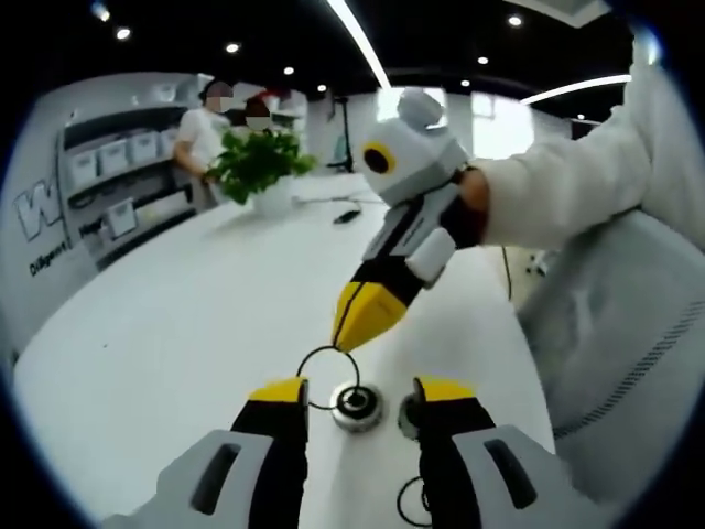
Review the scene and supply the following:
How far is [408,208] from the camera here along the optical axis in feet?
0.61

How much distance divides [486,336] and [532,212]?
14.3 centimetres

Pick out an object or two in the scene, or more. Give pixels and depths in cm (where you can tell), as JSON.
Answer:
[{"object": "ring", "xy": [326, 375]}, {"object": "wheel", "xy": [358, 405], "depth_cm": 15.6}]

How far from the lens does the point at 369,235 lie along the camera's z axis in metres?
0.51

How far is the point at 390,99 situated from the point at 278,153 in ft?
15.10

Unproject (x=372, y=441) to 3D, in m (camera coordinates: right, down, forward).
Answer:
(0.012, 0.130, 0.143)

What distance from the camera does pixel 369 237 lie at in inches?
19.60

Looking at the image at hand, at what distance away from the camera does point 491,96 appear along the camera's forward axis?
10.585ft

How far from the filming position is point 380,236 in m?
0.19

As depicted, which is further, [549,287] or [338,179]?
[338,179]

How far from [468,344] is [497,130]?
5.21 metres

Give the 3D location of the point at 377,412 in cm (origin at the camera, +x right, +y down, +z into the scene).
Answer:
(1.5, 10.6, 15.2)

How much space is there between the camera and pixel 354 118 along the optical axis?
4.09 meters

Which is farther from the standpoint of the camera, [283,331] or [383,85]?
[383,85]

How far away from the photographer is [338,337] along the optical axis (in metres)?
0.15

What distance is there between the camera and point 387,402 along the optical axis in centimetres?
17.4

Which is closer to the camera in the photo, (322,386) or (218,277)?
(322,386)

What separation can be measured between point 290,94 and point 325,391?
15.272 ft
